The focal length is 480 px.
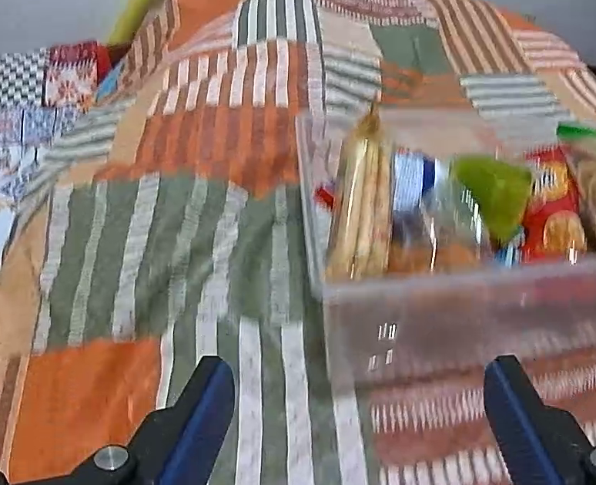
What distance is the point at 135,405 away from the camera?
0.729 feet

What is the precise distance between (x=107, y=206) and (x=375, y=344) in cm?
20.9

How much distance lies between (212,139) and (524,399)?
0.382 meters

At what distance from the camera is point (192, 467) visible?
0.084 m

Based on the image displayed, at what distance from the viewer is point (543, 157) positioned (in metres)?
0.268

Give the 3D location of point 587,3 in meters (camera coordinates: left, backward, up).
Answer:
(-1.190, -1.539, 1.028)

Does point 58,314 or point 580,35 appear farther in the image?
point 580,35

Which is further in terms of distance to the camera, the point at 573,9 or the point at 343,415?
the point at 573,9

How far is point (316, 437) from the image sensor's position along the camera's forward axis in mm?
210

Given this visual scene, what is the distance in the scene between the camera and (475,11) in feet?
2.126

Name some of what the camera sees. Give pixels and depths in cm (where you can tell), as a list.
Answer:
- clear plastic bin (523, 308)
- biscuit sleeve (361, 200): 20.6 cm
- striped bedspread (207, 239): 28.3 cm

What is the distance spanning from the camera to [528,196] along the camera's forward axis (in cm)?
23.0

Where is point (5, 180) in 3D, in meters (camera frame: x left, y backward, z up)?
(0.509, -0.701, 0.105)

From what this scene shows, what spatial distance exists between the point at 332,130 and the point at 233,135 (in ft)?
0.531

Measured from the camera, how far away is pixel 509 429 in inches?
3.45

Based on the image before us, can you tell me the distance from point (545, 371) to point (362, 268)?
0.119 meters

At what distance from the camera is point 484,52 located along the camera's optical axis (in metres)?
0.592
